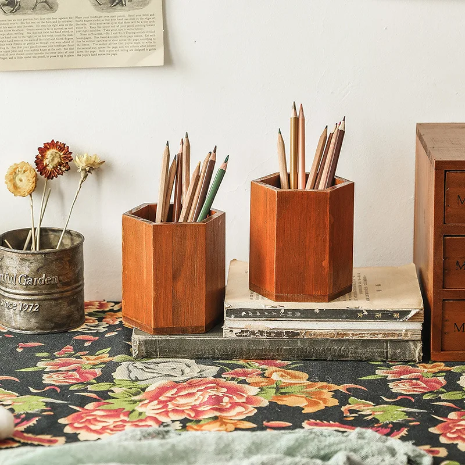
- what is distance of the pencil at x=293, y=147 to the camera
(Unit: mm) Leave out the unit.
= 956
- What's the distance from my viewpoint to the short wooden pen holder at x=173, y=272? (Unit: mm) Leave out the unit.
= 928
- distance the stack of book at x=307, y=325 and the short wooden pen holder at x=173, y=272
(Unit: mm) Leave out the unit.
= 122
